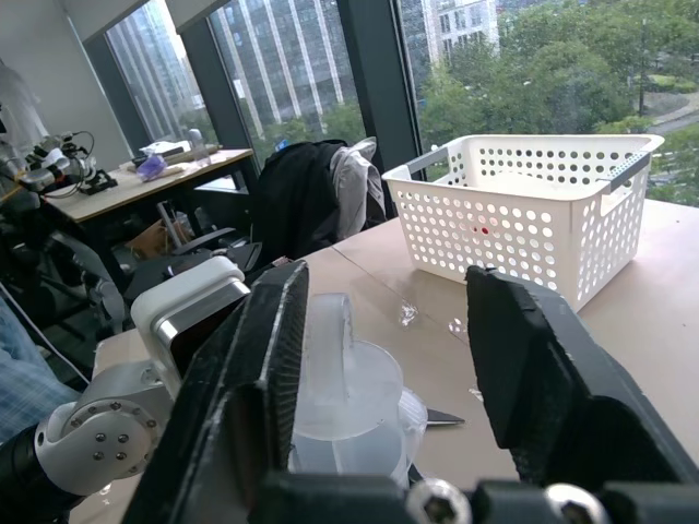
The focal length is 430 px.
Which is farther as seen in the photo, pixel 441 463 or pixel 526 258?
pixel 526 258

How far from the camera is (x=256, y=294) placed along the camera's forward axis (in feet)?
0.255

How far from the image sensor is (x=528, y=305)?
0.075 metres

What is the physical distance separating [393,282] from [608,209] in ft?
0.848

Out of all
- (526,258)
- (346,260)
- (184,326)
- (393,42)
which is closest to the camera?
(184,326)

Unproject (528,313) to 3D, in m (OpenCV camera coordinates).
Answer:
(0.031, 0.009, 0.073)

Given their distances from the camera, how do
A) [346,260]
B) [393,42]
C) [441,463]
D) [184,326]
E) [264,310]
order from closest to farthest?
1. [264,310]
2. [184,326]
3. [441,463]
4. [346,260]
5. [393,42]

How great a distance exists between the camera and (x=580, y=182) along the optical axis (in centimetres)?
49.1

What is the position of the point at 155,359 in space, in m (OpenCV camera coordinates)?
(-0.080, 0.041, 0.181)

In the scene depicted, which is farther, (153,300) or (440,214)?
(440,214)

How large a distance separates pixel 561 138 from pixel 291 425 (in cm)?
52.6

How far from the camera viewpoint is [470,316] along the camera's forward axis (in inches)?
3.85

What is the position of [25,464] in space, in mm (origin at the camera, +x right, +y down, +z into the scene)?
(-176, 110, 234)

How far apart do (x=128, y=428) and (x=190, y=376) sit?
20.6 centimetres

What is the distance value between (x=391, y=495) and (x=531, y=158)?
0.557 metres

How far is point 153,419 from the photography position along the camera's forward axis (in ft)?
0.771

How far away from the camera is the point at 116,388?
0.237 m

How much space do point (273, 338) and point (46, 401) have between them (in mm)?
610

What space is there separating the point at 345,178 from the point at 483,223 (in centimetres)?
68.6

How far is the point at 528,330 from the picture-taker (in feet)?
0.234

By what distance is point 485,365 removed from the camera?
0.294ft

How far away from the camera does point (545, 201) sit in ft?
1.191

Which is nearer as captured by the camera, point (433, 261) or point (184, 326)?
point (184, 326)
